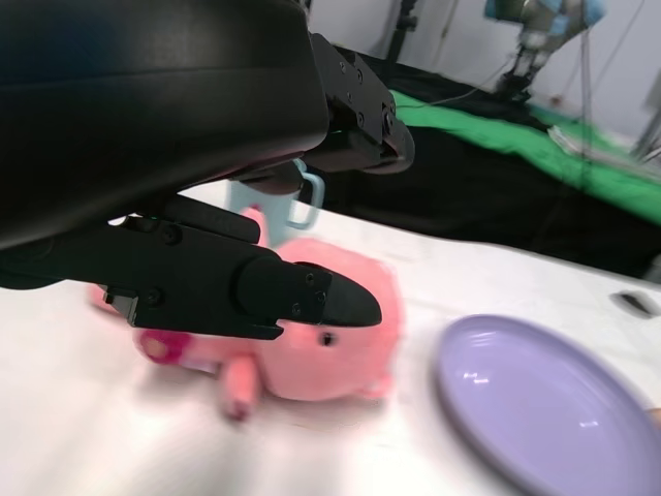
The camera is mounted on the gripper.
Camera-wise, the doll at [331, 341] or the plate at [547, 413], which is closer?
The doll.
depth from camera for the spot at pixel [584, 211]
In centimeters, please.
Approximately 89.0 cm.
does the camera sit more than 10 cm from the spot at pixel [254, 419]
Yes.
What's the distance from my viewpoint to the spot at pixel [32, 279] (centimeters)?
Approximately 7.1 cm.
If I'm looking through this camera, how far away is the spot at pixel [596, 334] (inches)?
Approximately 20.3 in.
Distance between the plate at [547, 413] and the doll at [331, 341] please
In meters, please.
Approximately 0.235 m.
